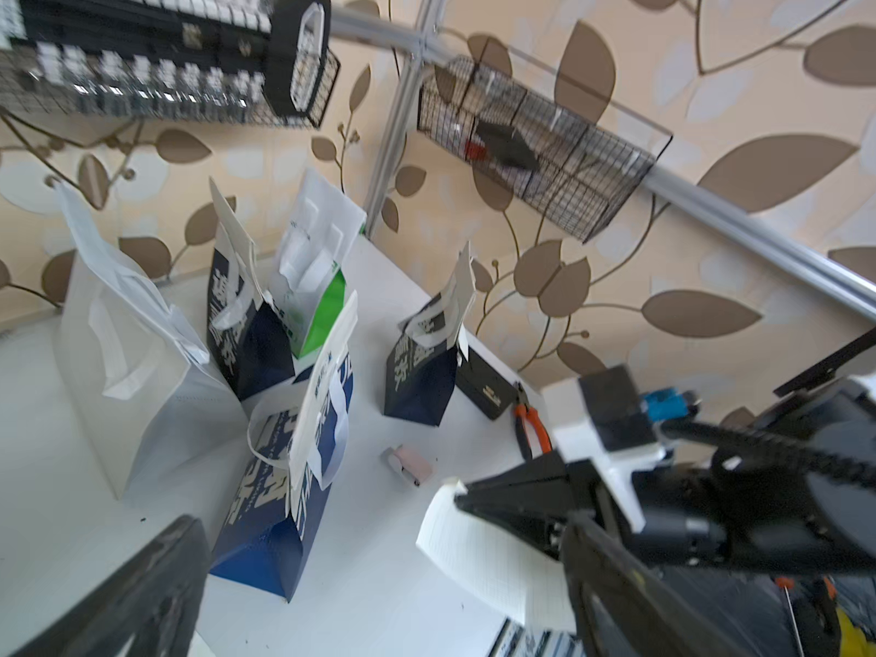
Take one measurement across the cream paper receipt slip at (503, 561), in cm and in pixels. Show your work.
Physical size ≈ 5.1 cm
Opposite edges: (476, 596), (521, 541)
Size in pixels = √((521 − 476)² + (596 − 541)²) = 71 px
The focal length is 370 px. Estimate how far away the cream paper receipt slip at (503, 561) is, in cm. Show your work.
Depth = focal length × physical size ÷ size in pixels = 370 × 5.1 ÷ 71 = 26.6 cm
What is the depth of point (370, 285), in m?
0.83
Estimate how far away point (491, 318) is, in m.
0.87
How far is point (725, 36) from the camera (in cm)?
49.2
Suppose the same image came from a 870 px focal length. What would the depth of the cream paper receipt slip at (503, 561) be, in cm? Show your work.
Depth = focal length × physical size ÷ size in pixels = 870 × 5.1 ÷ 71 = 62.5 cm
